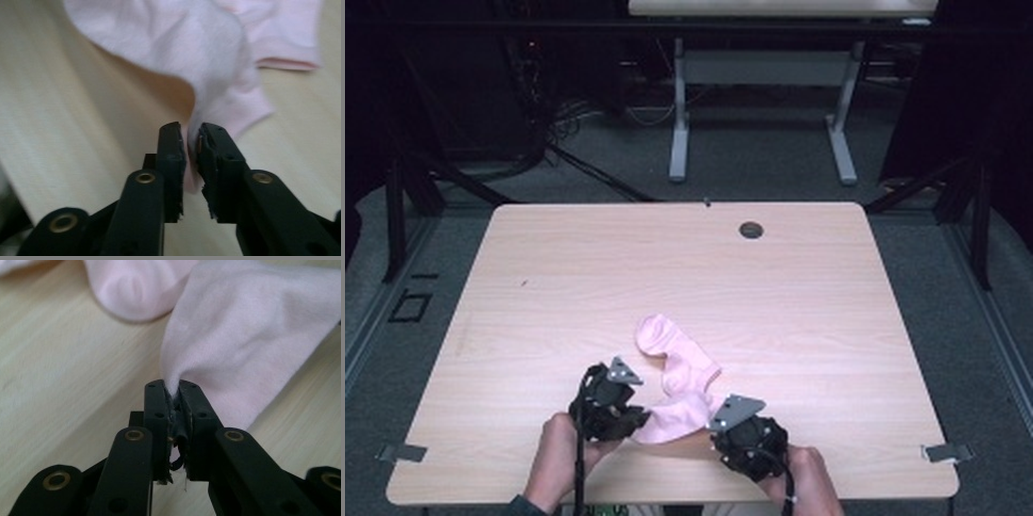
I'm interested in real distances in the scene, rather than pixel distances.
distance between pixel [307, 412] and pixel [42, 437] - 16.3 centimetres
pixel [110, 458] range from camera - 6.1 centimetres
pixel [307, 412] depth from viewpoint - 15.7 centimetres
